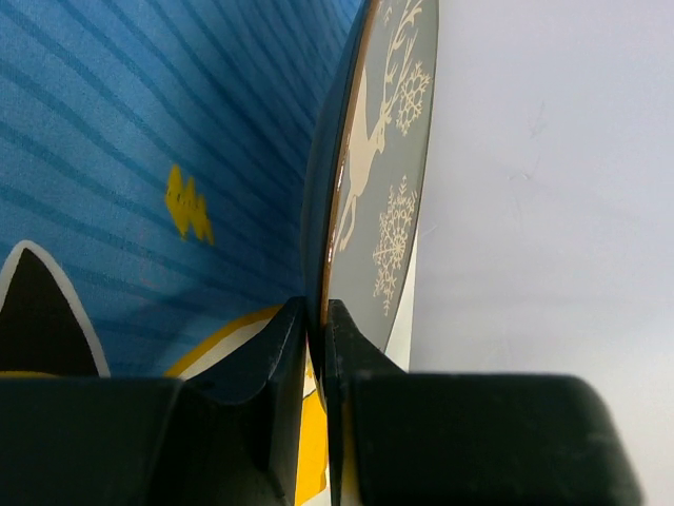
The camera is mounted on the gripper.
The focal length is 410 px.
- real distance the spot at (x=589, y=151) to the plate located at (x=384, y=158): 48 centimeters
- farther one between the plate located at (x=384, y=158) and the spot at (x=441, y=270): the spot at (x=441, y=270)
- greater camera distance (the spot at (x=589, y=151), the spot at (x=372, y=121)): the spot at (x=589, y=151)
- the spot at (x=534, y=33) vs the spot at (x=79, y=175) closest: the spot at (x=79, y=175)
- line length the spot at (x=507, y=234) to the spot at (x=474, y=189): 8 centimeters
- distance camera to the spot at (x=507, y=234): 62 centimeters
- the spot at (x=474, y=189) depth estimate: 61 centimeters
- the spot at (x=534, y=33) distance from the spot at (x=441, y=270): 35 centimeters
